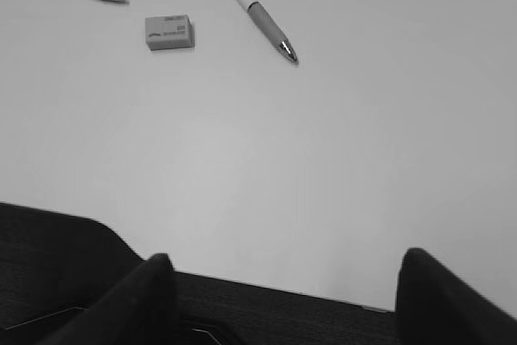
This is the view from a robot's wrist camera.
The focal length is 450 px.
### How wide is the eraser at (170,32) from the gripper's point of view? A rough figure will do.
2 centimetres.

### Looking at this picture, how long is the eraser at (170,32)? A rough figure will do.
3 centimetres.

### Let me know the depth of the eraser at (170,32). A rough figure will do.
33 centimetres.

